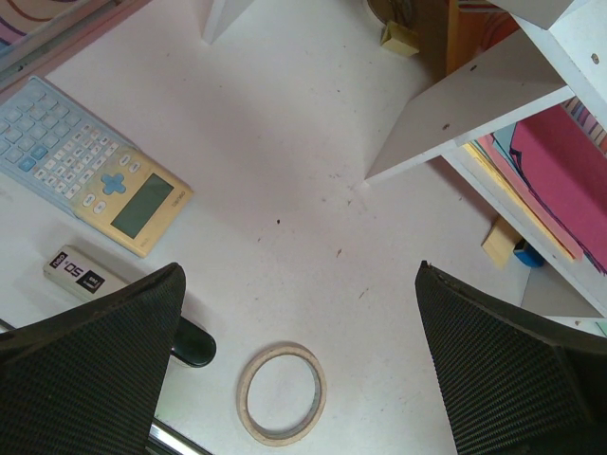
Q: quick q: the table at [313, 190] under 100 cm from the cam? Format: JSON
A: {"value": true}
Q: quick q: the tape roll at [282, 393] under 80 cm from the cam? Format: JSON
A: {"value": true}
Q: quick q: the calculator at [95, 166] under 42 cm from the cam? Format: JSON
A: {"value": true}
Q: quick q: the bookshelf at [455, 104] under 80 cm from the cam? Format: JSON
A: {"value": true}
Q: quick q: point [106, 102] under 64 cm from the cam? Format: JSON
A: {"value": true}
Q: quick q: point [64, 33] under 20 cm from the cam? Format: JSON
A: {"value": false}
